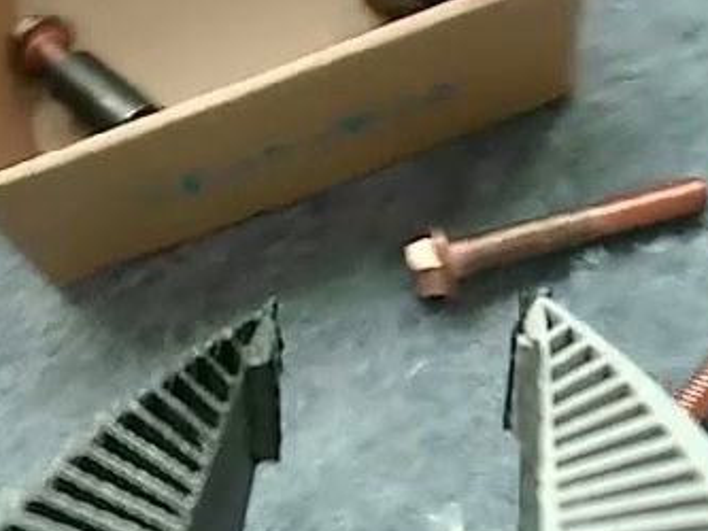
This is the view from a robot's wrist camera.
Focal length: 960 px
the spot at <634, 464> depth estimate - 101 millimetres.
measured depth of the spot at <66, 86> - 272 millimetres.
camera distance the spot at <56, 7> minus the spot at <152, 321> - 54 millimetres.
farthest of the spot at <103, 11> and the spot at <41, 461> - The spot at <103, 11>.
